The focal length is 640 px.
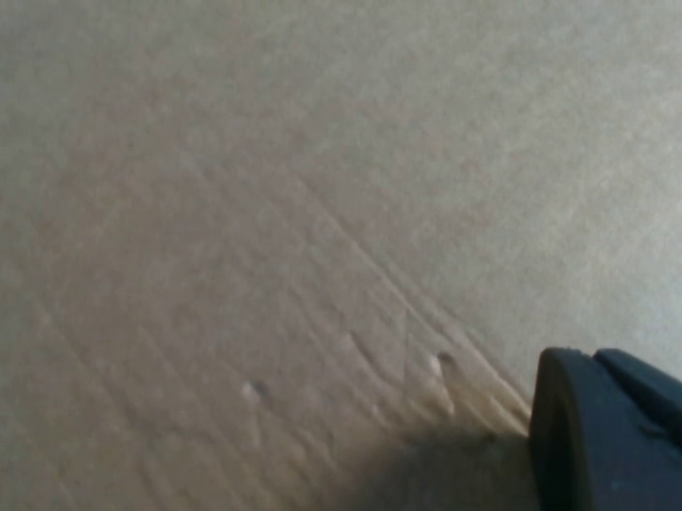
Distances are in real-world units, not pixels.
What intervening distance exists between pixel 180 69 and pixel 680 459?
100 millimetres

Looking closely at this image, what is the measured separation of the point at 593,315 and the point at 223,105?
0.07 m

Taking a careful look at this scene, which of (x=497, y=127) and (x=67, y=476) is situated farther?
(x=497, y=127)

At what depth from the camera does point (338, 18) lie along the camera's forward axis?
5.27 inches

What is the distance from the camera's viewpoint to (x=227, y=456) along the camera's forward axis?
89 mm

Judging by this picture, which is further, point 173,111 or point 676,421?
point 173,111

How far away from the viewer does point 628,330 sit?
11.2 centimetres

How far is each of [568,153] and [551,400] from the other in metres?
0.05

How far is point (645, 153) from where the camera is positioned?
133 millimetres

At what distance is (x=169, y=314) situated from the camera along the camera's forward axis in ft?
0.32

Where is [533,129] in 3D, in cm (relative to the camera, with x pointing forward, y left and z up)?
(13.0, -4.0, 2.7)

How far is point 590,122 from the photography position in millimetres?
134

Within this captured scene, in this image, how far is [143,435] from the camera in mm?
88

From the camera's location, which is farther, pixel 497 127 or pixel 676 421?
pixel 497 127

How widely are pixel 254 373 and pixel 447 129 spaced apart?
0.203 ft

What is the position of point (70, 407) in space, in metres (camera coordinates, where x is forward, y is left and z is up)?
(0.088, 0.036, -0.019)

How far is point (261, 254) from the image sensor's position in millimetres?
104

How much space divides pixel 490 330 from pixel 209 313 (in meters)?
0.04

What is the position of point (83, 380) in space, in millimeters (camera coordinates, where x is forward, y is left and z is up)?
(90, 35, -16)

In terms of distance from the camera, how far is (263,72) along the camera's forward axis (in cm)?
12.3
